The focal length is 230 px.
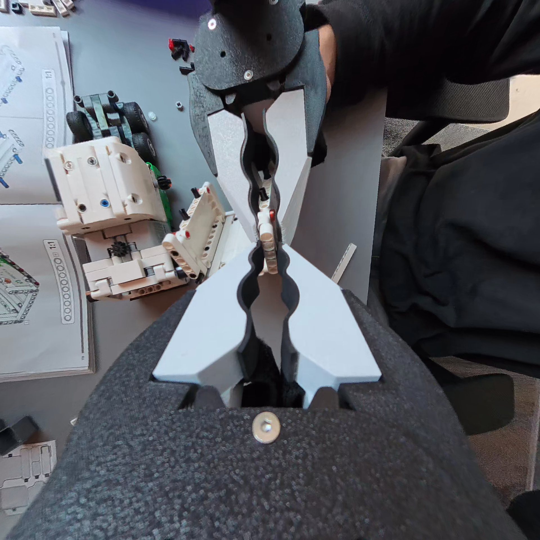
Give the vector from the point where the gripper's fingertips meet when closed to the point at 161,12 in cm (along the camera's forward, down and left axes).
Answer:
(11.2, -28.7, 12.6)

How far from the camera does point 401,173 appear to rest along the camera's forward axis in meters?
0.439

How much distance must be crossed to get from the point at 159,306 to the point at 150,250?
0.098m

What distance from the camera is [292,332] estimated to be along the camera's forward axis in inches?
3.04

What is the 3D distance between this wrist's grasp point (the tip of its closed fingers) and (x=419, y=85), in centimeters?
39.7

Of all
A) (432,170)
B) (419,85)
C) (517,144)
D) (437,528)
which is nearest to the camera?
(437,528)

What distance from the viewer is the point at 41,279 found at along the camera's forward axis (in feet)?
0.811

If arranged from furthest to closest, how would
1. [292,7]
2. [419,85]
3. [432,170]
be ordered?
[432,170]
[419,85]
[292,7]

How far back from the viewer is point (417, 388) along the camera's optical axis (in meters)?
0.061

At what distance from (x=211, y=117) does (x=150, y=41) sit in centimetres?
22.1

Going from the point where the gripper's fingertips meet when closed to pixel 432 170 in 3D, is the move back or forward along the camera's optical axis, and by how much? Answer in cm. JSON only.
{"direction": "forward", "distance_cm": 26.3}

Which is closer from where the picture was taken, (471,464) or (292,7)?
(471,464)

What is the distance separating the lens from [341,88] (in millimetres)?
255

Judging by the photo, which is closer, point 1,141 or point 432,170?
point 1,141

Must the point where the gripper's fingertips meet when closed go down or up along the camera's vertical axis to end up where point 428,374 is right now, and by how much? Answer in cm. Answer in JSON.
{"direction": "down", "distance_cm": 4.4}

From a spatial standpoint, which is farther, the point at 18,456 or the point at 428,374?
the point at 18,456

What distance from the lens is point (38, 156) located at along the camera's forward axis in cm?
24.0

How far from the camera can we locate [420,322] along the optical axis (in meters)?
0.396

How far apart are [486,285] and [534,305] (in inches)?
1.93

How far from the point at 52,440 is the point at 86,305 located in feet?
0.528

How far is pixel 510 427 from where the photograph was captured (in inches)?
47.55

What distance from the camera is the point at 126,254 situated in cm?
19.9

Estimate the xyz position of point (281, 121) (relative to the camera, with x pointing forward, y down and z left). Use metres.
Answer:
(0.142, -0.093, -0.007)

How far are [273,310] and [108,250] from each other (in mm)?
187

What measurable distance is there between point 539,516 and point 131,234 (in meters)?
0.544

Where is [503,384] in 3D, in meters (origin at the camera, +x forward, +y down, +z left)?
(0.403, 0.203, -0.415)

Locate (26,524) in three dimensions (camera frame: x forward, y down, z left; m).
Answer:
(0.040, 0.045, 0.043)
